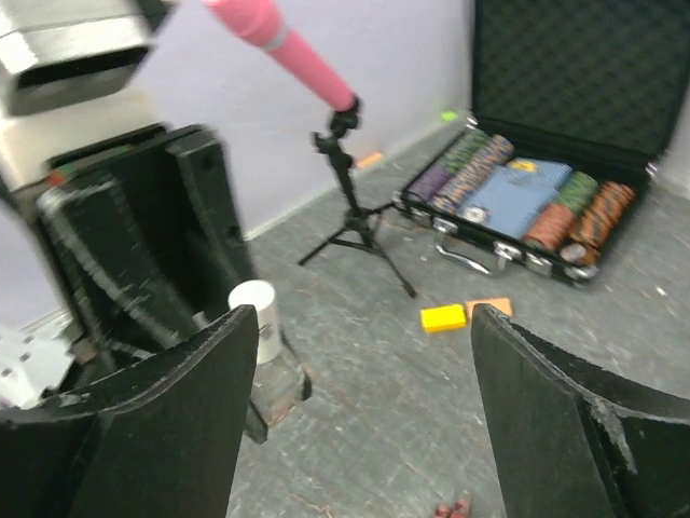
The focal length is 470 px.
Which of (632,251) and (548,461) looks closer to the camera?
(548,461)

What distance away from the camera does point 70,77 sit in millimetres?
146

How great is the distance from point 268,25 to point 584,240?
1.380 ft

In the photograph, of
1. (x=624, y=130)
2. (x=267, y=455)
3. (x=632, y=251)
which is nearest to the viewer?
(x=267, y=455)

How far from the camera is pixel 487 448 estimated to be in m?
0.455

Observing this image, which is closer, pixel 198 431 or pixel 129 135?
pixel 198 431

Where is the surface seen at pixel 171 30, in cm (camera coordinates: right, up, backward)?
(-22.8, 30.2, -62.6)

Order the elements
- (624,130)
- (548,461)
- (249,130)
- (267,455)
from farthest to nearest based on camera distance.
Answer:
(249,130)
(624,130)
(267,455)
(548,461)

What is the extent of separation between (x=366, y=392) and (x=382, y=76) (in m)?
0.551

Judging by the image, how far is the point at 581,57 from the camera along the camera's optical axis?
591 mm

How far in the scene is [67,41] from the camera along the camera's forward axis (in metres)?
0.134

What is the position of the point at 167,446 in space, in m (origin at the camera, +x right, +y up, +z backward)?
(-0.030, -0.032, -0.081)

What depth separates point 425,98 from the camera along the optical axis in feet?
2.900

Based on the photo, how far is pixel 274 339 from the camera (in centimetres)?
18.3

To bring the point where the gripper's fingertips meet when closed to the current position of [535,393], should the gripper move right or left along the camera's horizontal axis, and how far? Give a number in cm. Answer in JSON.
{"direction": "right", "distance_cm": 3.1}

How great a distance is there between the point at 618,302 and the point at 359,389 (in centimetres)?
31.6

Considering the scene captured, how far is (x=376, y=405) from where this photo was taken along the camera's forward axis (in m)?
0.519

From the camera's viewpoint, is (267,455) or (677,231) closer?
(267,455)

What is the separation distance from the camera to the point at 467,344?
53.8 cm

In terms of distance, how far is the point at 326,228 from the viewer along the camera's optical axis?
74.2 centimetres

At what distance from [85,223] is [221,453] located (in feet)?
0.320

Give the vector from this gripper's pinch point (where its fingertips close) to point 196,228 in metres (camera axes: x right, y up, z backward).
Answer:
(-0.069, 0.030, -0.051)

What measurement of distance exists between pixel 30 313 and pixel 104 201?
736 millimetres

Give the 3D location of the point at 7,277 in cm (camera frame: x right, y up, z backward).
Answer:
(-50.1, -2.8, -71.4)

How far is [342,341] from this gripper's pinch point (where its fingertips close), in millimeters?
449

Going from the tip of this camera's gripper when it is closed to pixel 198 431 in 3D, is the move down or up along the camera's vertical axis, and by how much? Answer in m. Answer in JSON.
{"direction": "down", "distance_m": 0.018}

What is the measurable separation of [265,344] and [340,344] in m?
0.414
